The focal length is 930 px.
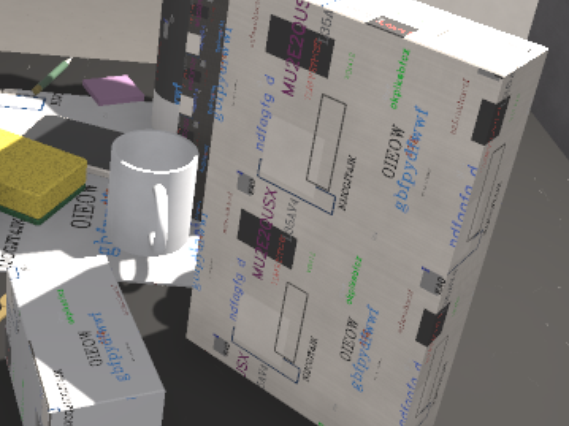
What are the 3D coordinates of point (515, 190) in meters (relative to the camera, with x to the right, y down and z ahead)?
(0.229, -0.023, 0.937)

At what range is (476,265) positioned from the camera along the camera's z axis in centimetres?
56.3

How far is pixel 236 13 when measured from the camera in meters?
0.540

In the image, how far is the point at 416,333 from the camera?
0.550m

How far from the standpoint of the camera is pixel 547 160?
3.291 ft

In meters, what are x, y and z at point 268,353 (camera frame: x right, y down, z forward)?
(-0.011, 0.093, 0.633)

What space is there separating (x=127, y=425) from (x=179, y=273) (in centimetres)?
22.1

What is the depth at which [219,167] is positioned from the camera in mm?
596

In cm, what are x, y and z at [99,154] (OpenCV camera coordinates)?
(-17.2, -5.4, 85.5)

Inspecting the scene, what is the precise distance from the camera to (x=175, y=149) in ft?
2.522

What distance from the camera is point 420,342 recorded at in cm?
55.1

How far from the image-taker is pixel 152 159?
77.7cm

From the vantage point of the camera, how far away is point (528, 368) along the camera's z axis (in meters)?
0.713
